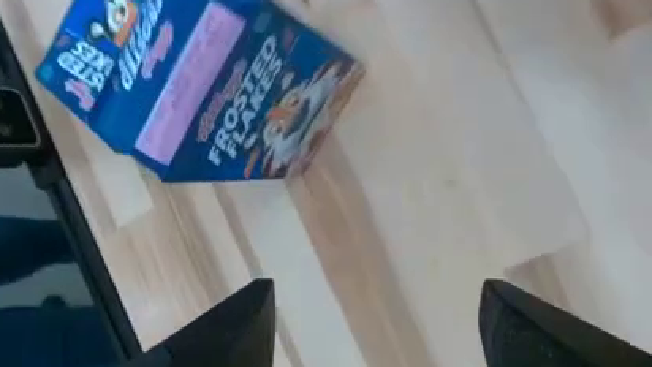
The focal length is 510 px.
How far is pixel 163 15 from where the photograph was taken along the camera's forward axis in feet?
0.531

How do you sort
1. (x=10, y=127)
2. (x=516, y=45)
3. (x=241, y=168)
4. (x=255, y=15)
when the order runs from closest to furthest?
(x=255, y=15)
(x=241, y=168)
(x=516, y=45)
(x=10, y=127)

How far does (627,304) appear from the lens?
234 millimetres

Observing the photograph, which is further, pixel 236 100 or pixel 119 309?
pixel 119 309

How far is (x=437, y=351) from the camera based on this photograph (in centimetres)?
26.5

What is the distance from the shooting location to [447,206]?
26.1 cm

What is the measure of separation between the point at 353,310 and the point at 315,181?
7.5 cm

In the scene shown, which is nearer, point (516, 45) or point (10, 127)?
point (516, 45)

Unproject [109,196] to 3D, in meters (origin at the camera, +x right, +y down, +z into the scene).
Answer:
(-0.140, 0.009, 0.332)

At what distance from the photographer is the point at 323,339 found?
28.7 centimetres

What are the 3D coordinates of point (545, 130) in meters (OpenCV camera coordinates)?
(0.104, -0.025, 0.244)

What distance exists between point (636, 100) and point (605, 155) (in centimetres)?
2.7

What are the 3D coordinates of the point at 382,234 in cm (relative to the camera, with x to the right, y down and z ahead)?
(3.0, 2.8, 27.3)

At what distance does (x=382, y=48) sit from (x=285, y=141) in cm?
7.6

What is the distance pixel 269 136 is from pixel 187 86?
6.3 cm

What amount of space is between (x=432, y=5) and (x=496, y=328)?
0.202 m

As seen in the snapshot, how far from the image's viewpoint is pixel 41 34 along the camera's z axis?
1.128ft

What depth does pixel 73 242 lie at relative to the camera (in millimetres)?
343

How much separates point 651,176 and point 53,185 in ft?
1.153

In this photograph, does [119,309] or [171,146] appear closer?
[171,146]

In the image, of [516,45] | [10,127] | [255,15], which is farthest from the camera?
[10,127]

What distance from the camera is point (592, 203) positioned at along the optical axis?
0.238m

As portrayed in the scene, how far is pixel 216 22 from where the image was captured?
15.8cm
